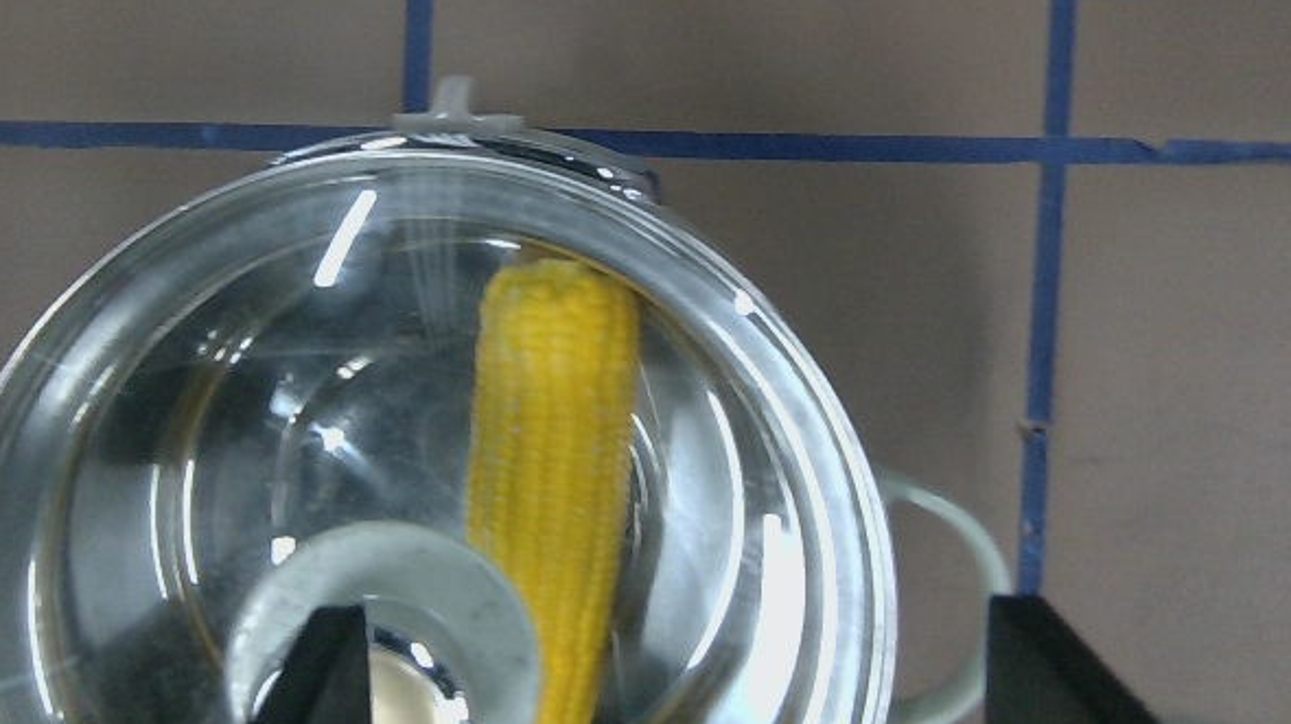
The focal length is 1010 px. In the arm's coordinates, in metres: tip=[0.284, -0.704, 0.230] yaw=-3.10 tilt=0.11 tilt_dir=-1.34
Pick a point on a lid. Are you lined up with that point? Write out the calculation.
Lid: at (764, 451)
Where the gripper would land: (645, 434)
Error right in the picture ≈ 0.032 m
Error up in the picture ≈ 0.005 m
Picture right, in the arm's axes = (cos(yaw), sin(yaw)) = (cos(-3.10), sin(-3.10)) = (-0.999, -0.042)
Picture up, in the arm's axes = (-sin(yaw), cos(yaw)) = (0.042, -0.999)
Move = error right * picture right + error up * picture up = 0.032 * (-0.999, -0.042) + 0.005 * (0.042, -0.999) = (-0.032, -0.006) m
New position = tip + move = (0.284, -0.704) + (-0.032, -0.006) = (0.252, -0.710) m
Distance to move = sqrt((-0.032)^2 + (-0.006)^2) = 0.033 m
Lined up (within 0.02 m)? 0.033 >= 0.02, so no
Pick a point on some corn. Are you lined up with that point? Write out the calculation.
Corn: at (548, 475)
Where the gripper would land: (645, 434)
Error right in the picture ≈ -0.030 m
Error up in the picture ≈ -0.004 m
Picture right, in the arm's axes = (cos(yaw), sin(yaw)) = (cos(-3.10), sin(-3.10)) = (-0.999, -0.042)
Picture up, in the arm's axes = (-sin(yaw), cos(yaw)) = (0.042, -0.999)
Move = error right * picture right + error up * picture up = -0.030 * (-0.999, -0.042) + (-0.004) * (0.042, -0.999) = (0.030, 0.005) m
New position = tip + move = (0.284, -0.704) + (0.030, 0.005) = (0.314, -0.699) m
Distance to move = sqrt(0.030^2 + 0.005^2) = 0.030 m
Lined up (within 0.02 m)? 0.030 >= 0.02, so no
